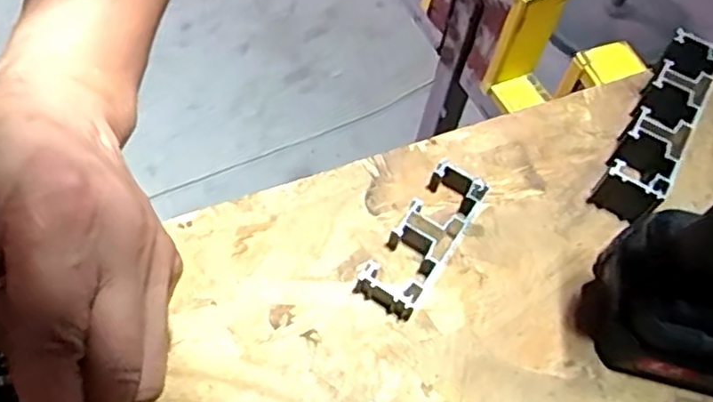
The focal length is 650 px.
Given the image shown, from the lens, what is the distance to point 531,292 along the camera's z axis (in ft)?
1.151

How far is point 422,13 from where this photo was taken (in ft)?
2.135

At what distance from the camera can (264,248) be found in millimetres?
345

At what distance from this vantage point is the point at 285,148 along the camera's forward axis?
1.696 m

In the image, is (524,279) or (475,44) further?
(475,44)

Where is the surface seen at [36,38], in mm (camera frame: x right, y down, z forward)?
(-126, -64, 251)

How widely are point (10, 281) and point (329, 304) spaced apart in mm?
171

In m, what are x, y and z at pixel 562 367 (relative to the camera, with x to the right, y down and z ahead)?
(0.102, 0.083, 0.329)

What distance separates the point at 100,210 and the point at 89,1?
111mm

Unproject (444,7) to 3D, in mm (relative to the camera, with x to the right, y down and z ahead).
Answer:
(82, -181, 612)

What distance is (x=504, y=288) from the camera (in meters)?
0.349

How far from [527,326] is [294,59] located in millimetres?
1486

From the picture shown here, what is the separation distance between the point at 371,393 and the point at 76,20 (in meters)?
0.212

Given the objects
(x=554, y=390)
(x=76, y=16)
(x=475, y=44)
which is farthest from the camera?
(x=475, y=44)

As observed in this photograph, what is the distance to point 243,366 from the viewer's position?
0.312m

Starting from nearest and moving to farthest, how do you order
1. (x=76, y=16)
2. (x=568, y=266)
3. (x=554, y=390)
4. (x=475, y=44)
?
(x=76, y=16) < (x=554, y=390) < (x=568, y=266) < (x=475, y=44)

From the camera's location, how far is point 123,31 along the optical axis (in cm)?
27.7

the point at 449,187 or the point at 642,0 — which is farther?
the point at 642,0

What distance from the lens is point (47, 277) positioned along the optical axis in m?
0.192

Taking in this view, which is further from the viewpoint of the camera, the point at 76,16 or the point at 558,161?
the point at 558,161

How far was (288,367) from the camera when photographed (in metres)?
0.315

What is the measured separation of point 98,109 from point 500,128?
0.246 metres

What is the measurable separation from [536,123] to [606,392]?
0.166 meters
